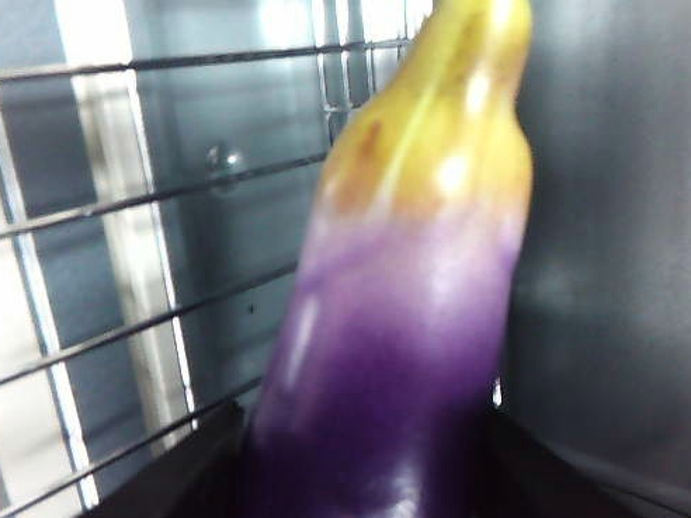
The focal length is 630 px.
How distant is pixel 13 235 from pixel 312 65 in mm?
109

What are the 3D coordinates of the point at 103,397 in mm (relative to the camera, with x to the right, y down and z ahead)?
(-73, 42, 193)

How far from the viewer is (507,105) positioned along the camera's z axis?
0.355 feet

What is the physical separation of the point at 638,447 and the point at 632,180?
0.129 m

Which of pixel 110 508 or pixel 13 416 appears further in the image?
pixel 13 416

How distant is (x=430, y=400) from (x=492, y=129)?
0.045 m

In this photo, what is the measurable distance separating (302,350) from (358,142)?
36 millimetres

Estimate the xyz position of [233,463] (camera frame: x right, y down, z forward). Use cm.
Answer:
(-1.9, 3.4, 10.6)

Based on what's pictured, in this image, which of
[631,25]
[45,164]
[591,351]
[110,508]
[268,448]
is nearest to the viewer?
[110,508]

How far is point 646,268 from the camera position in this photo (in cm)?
26.3

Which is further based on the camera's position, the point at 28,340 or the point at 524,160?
the point at 28,340

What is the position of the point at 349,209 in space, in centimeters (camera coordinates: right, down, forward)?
(0.1, -0.8, 10.5)

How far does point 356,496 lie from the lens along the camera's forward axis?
98 millimetres

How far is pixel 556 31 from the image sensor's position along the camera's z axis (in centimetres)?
25.5

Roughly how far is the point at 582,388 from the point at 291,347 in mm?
236

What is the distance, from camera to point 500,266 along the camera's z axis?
106 mm

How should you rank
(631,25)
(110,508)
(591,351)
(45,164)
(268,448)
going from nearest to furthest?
(110,508) → (268,448) → (45,164) → (631,25) → (591,351)

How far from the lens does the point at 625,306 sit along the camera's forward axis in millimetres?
275

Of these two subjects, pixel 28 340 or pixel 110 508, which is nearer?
pixel 110 508

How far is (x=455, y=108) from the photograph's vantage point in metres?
0.104

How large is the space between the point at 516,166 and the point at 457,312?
0.027m

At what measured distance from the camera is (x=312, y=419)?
0.329ft

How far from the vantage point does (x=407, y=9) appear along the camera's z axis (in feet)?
0.772
